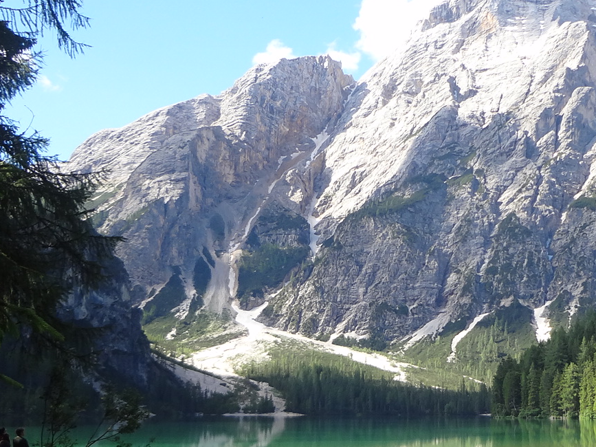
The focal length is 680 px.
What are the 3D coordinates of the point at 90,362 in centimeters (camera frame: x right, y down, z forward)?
(-466, 326, 1673)

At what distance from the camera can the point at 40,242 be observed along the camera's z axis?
49.6 ft

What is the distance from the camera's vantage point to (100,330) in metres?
16.7

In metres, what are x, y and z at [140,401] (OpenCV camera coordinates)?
(-4.84, 5.72, 22.58)

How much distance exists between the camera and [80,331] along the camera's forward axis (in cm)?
1594

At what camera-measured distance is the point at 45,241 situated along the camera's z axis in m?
15.2

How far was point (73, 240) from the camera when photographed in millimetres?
15401

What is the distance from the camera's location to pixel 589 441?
194 ft

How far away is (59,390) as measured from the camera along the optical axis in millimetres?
20303

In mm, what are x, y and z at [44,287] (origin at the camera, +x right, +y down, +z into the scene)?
(-4175, 1138, 12502)

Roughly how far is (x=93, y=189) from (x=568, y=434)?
226 feet

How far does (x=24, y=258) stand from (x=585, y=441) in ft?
195

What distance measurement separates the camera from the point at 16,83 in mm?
16026

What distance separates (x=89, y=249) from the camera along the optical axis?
633 inches

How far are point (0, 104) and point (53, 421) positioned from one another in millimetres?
9385
